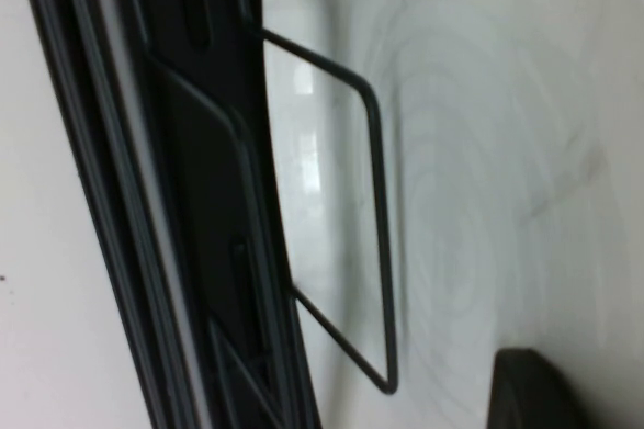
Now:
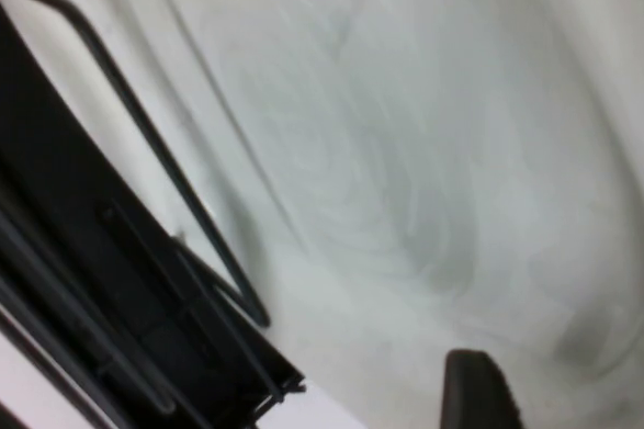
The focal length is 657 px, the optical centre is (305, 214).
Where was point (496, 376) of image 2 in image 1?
on the gripper
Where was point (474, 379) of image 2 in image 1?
on the gripper
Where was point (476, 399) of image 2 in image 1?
on the gripper
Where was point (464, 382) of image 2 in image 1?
on the gripper
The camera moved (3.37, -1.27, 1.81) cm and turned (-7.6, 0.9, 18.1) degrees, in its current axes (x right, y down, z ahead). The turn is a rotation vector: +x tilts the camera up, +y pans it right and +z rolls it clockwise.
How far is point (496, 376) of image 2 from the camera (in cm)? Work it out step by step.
Same point in image 1: it moves with the camera, so can't triangulate
Depth by eye ≈ 10.2 cm
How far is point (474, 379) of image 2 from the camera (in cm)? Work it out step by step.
Same point in image 1: it moves with the camera, so can't triangulate
Depth by eye ≈ 10.1 cm
